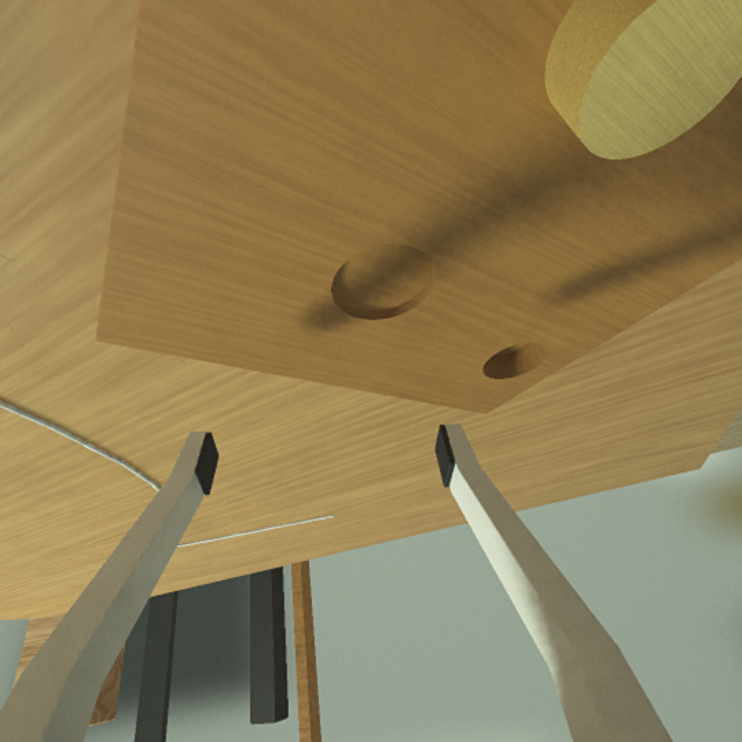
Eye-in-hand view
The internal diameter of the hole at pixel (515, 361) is 3 centimetres.
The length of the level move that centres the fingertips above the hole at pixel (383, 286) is 4 centimetres.
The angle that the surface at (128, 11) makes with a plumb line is 90 deg.
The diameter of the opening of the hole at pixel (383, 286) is 4 centimetres.
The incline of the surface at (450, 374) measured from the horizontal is 0 deg.
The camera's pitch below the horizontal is 32 deg.
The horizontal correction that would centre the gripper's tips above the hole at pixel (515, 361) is 10 centimetres.
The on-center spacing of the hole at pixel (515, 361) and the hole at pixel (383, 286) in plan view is 9 centimetres.
